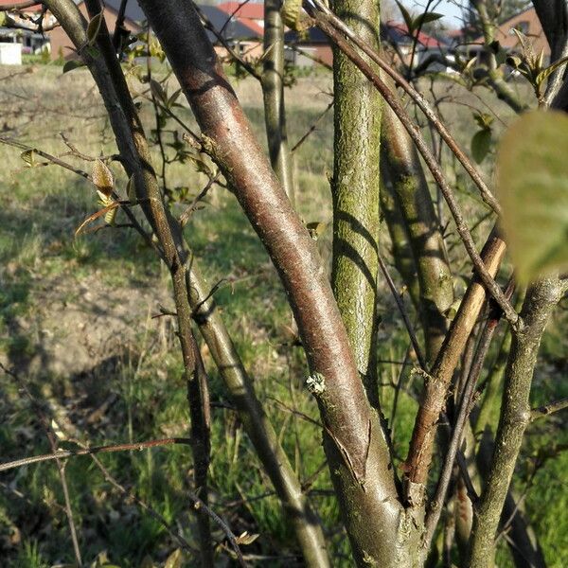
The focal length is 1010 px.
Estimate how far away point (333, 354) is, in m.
1.06
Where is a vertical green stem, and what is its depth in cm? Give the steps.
Location: (512, 417)
Opposite edges: (475, 565), (543, 281)
Size in pixels = √((543 − 475)² + (565 − 281)²) = 292 px
Actual size ≈ 33.0 cm
Distance from the camera = focal length × actual size / size in pixels = 1010 × 33.0 / 292 = 114.1 cm
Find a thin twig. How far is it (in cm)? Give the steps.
Location: (461, 421)
Opposite edges: (425, 546), (510, 281)
Size in pixels = √((510 − 425)² + (546 − 281)²) = 278 px
Actual size ≈ 30.7 cm
Distance from the camera = focal length × actual size / size in pixels = 1010 × 30.7 / 278 = 111.5 cm
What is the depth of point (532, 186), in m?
0.60
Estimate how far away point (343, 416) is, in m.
1.07
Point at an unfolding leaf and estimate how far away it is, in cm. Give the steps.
Location: (96, 217)
Opposite edges: (75, 231), (117, 202)
Size in pixels = √((117 − 75)² + (231 − 202)²) = 51 px
Actual size ≈ 5.4 cm
Distance from the camera = focal length × actual size / size in pixels = 1010 × 5.4 / 51 = 106.9 cm
